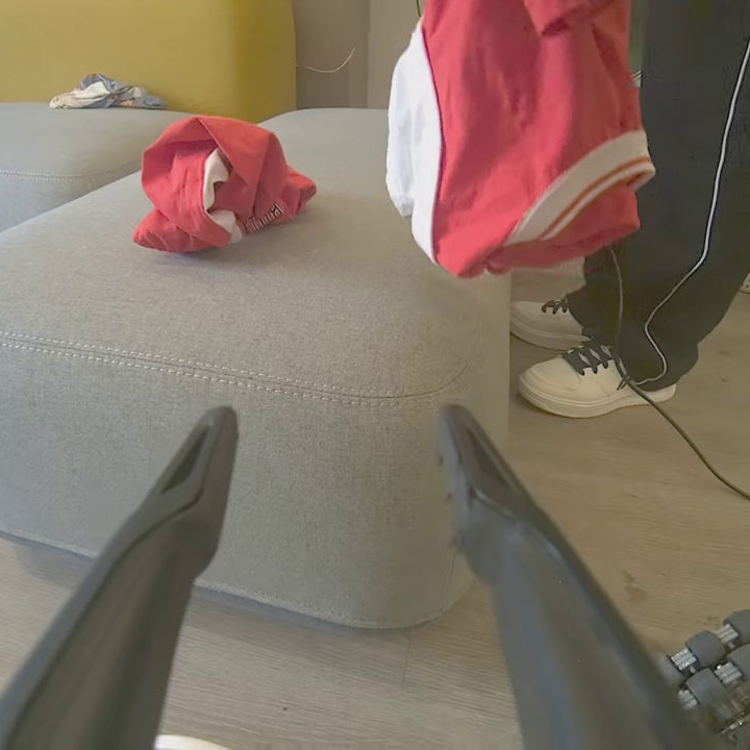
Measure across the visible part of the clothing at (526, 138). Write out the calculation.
Physical size: about 15.1 cm
Edge pixels: (390, 138), (645, 138)
Apparent size = 645 - 390 = 255 px
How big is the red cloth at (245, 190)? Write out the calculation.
Physical size: about 15.4 cm
Edge pixels: (142, 178), (310, 198)
Apparent size = sqrt((310 - 142)^2 + (198 - 178)^2) = 169 px
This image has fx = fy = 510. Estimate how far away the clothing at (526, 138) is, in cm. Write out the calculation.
Distance = focal length * physical size / apparent size = 510 * 15.1 / 255 = 30.2 cm
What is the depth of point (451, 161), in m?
0.295
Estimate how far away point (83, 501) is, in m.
0.440
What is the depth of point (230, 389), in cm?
35.8
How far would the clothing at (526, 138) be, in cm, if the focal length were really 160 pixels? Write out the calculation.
Distance = focal length * physical size / apparent size = 160 * 15.1 / 255 = 9.5 cm
